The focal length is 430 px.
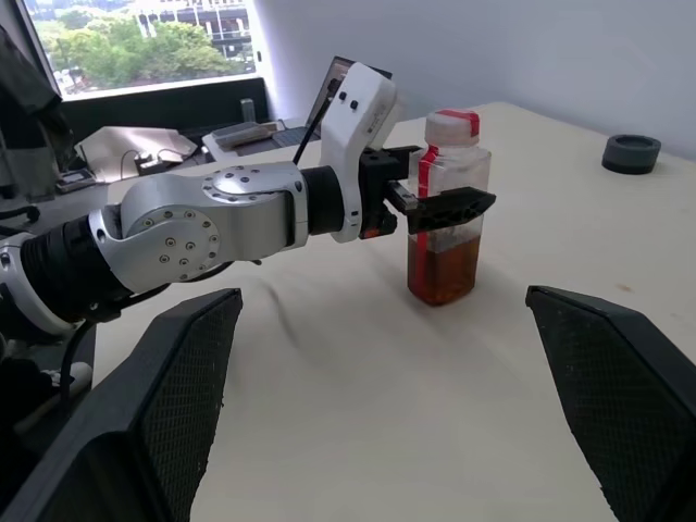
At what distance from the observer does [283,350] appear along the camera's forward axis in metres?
0.35

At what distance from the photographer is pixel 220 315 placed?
88 millimetres

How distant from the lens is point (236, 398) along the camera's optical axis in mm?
309

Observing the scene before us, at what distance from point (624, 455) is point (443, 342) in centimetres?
28.2

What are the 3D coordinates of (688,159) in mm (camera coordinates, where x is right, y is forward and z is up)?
(506, 619, 147)

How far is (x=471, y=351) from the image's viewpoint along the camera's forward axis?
336 mm

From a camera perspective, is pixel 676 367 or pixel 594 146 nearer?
pixel 676 367

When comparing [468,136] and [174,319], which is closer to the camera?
[174,319]

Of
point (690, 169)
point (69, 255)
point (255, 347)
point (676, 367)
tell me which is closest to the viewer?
point (676, 367)

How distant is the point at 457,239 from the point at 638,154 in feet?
1.30

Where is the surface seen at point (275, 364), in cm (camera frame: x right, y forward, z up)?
(-5.3, 33.6, -8.2)

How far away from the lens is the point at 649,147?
580 millimetres

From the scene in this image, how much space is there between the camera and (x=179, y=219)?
263 mm

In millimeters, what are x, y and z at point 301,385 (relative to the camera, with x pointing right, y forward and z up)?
(-31, 318, -94)

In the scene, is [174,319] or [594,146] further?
[594,146]

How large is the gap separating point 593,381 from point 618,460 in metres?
0.01

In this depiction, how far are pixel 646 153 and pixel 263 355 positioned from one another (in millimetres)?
572

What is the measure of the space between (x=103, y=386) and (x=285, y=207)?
0.24 meters

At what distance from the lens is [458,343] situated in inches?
13.55

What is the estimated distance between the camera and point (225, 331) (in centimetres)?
9.2

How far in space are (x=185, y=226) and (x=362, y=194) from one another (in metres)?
0.13

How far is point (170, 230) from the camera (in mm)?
262

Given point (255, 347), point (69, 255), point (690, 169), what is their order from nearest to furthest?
point (69, 255) → point (255, 347) → point (690, 169)
